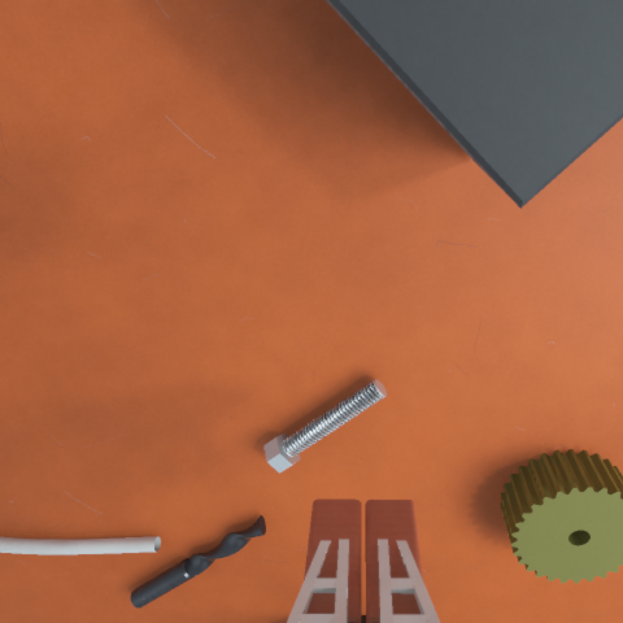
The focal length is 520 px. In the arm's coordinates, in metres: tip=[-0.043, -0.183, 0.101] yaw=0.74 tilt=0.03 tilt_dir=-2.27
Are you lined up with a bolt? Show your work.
Bolt: pixel (326, 422)
Where the gripper would land: (369, 341)
Offset right in the picture ≈ -0.016 m
Offset up in the picture ≈ -0.030 m
Picture right, in the arm's axes = (cos(yaw), sin(yaw)) = (cos(0.74), sin(0.74)) = (0.738, 0.674)
Picture up, in the arm's axes = (-sin(yaw), cos(yaw)) = (-0.674, 0.738)
Move = offset right × picture right + offset up × picture up = -0.016 × (0.738, 0.674) + (-0.030) × (-0.674, 0.738) = (0.008, -0.033) m
New position = tip + move = (-0.043, -0.183) + (0.008, -0.033) = (-0.035, -0.216) m
Length of the move = √(0.008² + (-0.033)²) = 0.034 m
Lined up (within 0.02 m)? 0.034 ≥ 0.02, so no
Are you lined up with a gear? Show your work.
Gear: pixel (569, 506)
Where the gripper would land: (369, 341)
Offset right in the picture ≈ 0.076 m
Offset up in the picture ≈ -0.057 m
Picture right, in the arm's axes = (cos(yaw), sin(yaw)) = (cos(0.74), sin(0.74)) = (0.738, 0.674)
Picture up, in the arm's axes = (-sin(yaw), cos(yaw)) = (-0.674, 0.738)
Move = offset right × picture right + offset up × picture up = 0.076 × (0.738, 0.674) + (-0.057) × (-0.674, 0.738) = (0.095, 0.009) m
New position = tip + move = (-0.043, -0.183) + (0.095, 0.009) = (0.052, -0.174) m
Length of the move = √(0.095² + 0.009²) = 0.095 m
Lined up (within 0.02 m)? 0.095 ≥ 0.02, so no
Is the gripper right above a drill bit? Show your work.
Drill bit: pixel (195, 565)
Where the gripper would land: (369, 341)
Offset right in the picture ≈ -0.079 m
Offset up in the picture ≈ -0.113 m
Picture right, in the arm's axes = (cos(yaw), sin(yaw)) = (cos(0.74), sin(0.74)) = (0.738, 0.674)
Picture up, in the arm's axes = (-sin(yaw), cos(yaw)) = (-0.674, 0.738)
Move = offset right × picture right + offset up × picture up = -0.079 × (0.738, 0.674) + (-0.113) × (-0.674, 0.738) = (0.018, -0.137) m
New position = tip + move = (-0.043, -0.183) + (0.018, -0.137) = (-0.025, -0.320) m
Length of the move = √(0.018² + (-0.137)²) = 0.138 m
Lined up (within 0.02 m)? 0.138 ≥ 0.02, so no
